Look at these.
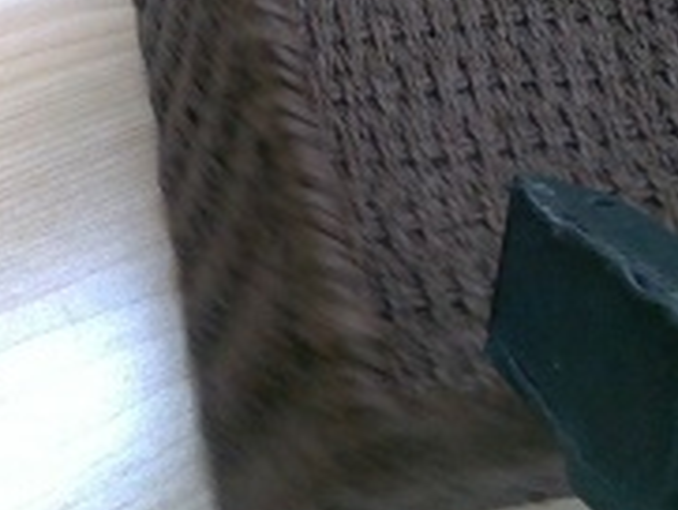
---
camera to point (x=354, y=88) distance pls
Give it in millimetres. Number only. 271
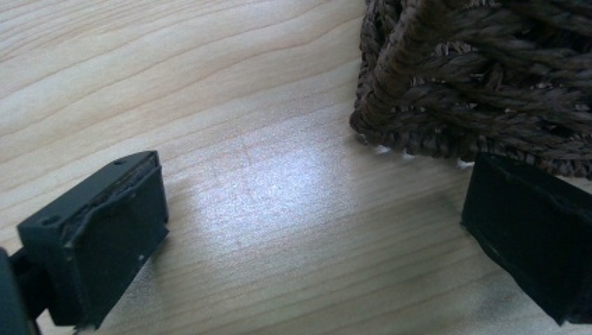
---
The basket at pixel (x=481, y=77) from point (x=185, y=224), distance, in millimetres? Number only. 89
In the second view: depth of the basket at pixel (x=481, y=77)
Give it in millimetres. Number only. 65
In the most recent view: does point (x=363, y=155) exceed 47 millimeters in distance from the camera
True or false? true
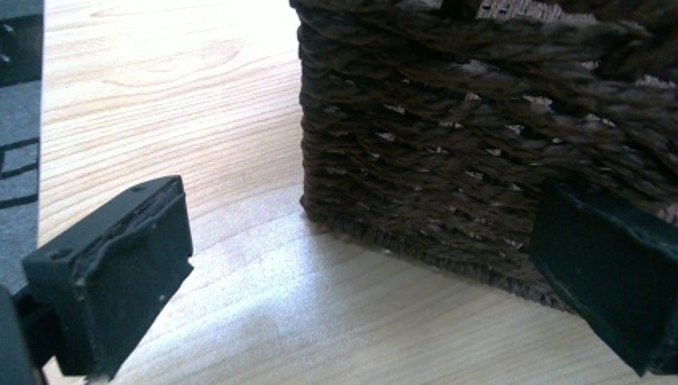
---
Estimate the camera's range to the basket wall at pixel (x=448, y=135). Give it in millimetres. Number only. 93
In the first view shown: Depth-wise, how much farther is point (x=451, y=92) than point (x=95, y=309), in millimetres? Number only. 48
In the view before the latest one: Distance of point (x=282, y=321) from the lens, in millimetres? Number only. 86
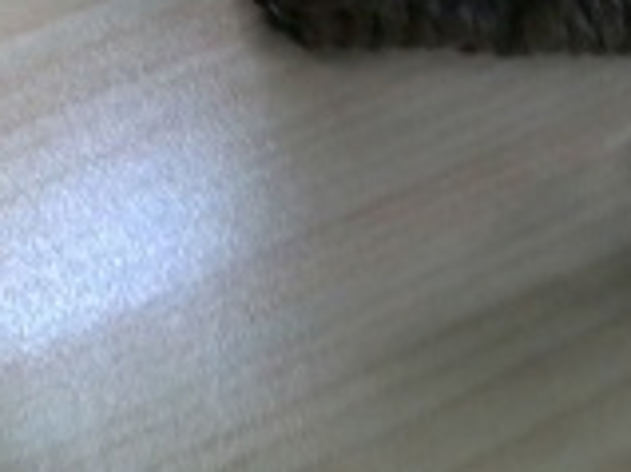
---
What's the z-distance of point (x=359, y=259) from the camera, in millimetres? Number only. 100
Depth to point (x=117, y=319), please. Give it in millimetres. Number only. 95
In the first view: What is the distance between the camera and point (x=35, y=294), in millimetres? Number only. 228
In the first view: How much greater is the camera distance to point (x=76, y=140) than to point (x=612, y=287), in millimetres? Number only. 162
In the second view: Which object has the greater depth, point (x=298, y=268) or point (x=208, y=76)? point (x=208, y=76)
